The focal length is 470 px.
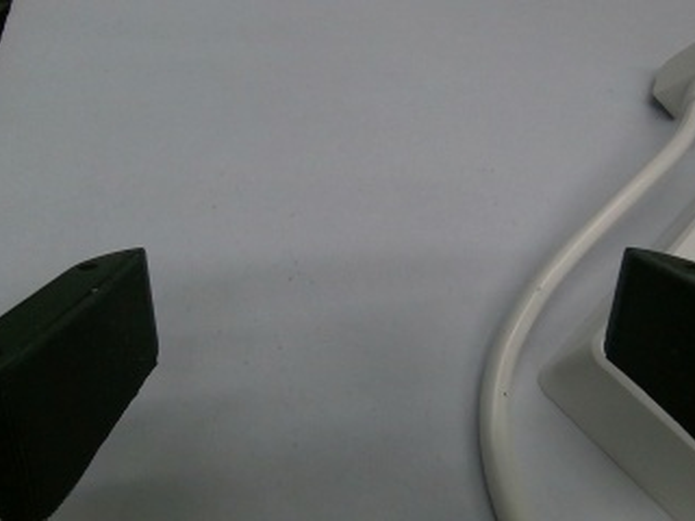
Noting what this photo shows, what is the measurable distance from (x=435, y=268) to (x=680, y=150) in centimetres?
10.3

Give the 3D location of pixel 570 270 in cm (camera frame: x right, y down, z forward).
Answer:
(6.7, 0.3, 14.2)

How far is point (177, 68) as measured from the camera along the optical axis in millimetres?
178

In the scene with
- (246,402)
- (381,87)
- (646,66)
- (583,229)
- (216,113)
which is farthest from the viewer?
(646,66)

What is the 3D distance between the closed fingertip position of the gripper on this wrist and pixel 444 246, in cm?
4.6

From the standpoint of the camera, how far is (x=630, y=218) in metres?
0.174

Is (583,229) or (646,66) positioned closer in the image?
(583,229)

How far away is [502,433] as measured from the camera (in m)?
0.114

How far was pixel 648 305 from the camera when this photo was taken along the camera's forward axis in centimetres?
8.4

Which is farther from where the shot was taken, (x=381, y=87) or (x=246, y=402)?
(x=381, y=87)

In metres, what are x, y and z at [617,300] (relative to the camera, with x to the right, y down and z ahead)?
(0.052, 0.008, 0.090)

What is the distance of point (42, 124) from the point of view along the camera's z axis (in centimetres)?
15.3

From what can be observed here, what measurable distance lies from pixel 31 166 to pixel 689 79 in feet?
0.817

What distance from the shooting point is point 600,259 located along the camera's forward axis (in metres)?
0.160

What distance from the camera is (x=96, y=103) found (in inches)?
6.38

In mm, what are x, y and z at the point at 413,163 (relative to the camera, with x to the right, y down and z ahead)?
(24, -35, 170)

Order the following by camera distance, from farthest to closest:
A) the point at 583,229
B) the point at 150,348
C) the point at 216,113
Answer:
the point at 216,113
the point at 583,229
the point at 150,348

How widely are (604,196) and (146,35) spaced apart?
7.41 inches

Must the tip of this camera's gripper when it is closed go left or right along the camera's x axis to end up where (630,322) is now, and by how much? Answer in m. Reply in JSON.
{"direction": "right", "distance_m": 0.042}

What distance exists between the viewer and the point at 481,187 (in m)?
0.169

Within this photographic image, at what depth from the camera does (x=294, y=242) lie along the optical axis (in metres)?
0.144

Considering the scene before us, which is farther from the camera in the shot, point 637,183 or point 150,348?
point 637,183

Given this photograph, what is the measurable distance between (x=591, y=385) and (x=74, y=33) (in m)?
0.212

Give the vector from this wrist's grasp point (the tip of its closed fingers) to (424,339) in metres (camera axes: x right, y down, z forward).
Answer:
(0.011, 0.020, 0.022)

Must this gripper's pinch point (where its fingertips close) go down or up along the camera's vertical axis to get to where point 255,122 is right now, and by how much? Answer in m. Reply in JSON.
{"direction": "up", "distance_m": 0.051}

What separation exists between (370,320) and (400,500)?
0.047 meters

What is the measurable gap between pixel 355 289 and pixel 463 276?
1.39 inches
